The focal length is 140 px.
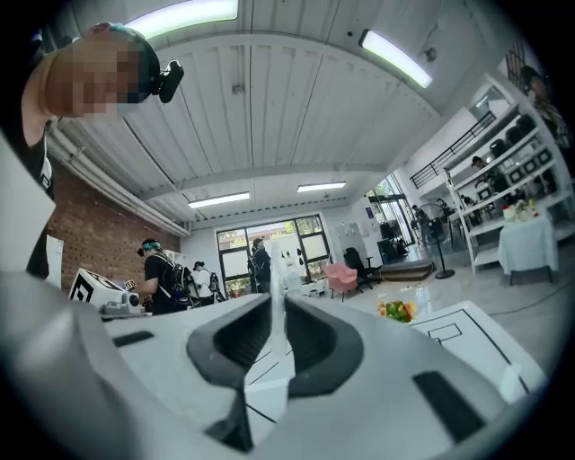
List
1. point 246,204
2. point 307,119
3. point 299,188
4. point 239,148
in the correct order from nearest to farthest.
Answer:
point 307,119 → point 239,148 → point 299,188 → point 246,204

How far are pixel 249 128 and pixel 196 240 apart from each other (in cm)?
357.5

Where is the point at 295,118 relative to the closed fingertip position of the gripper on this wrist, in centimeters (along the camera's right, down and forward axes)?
(18.6, -157.9, 143.7)

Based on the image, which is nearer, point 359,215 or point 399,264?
point 399,264

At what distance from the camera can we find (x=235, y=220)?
4.06m

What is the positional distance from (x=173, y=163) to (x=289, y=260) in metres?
3.38

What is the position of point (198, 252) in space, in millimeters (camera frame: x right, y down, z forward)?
(-2547, 696, 3730)

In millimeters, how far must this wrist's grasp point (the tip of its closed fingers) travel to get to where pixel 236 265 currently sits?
4261

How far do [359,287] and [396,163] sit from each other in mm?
3223

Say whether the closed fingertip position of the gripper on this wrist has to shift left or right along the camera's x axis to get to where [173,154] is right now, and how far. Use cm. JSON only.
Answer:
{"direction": "left", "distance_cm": 158.6}

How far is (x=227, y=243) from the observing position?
4110mm

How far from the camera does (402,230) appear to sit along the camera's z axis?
4395mm

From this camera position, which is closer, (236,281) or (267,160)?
(267,160)

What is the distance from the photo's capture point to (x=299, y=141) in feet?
6.46

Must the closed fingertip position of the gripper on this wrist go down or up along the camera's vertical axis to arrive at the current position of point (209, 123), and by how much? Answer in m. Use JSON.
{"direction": "up", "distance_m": 1.390}

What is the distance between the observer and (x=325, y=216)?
443.9cm

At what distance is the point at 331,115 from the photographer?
5.094 feet

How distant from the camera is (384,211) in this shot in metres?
4.64

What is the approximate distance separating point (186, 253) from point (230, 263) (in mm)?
1402

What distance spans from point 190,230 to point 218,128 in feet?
10.71

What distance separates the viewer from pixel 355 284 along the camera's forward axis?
107.78 inches

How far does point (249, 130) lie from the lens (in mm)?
1603

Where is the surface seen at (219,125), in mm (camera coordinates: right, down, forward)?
(-798, -1343, 1399)

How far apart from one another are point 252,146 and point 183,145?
100.6 cm

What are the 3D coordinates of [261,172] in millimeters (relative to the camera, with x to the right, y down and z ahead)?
(-371, -1069, 2380)

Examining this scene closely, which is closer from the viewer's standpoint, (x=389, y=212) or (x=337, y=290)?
(x=337, y=290)

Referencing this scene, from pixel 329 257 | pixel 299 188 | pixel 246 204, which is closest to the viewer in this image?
pixel 299 188
